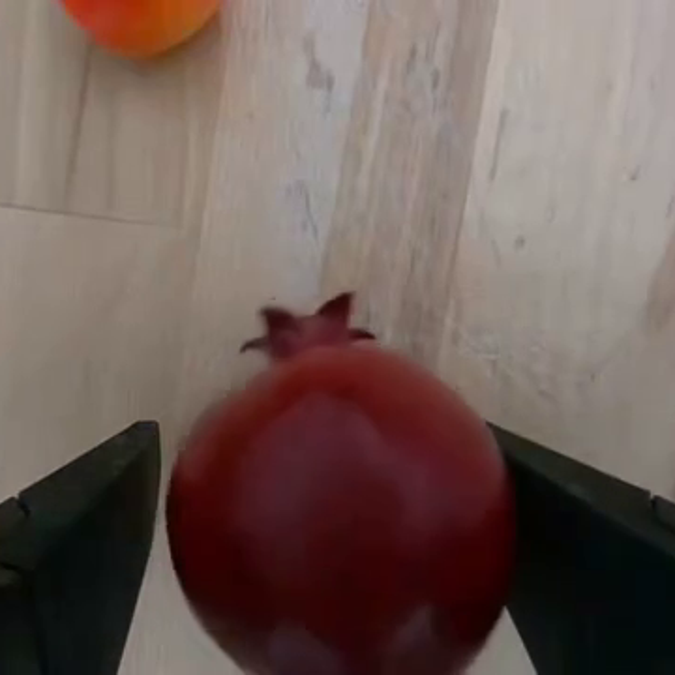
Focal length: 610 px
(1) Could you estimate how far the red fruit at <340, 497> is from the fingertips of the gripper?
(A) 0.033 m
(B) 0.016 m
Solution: A
